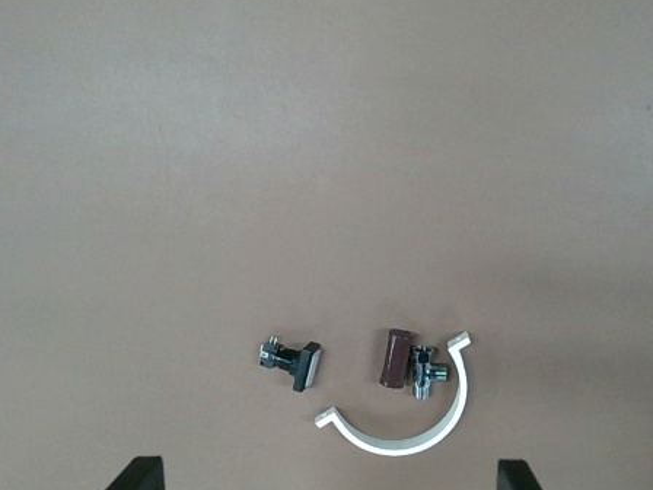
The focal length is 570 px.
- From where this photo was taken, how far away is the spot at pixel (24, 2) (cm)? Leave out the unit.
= 63.3
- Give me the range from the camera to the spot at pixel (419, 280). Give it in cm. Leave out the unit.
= 62.1
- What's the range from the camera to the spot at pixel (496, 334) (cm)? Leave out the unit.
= 61.9
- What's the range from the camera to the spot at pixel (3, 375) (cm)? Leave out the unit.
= 69.0
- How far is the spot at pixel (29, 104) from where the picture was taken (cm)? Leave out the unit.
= 64.7
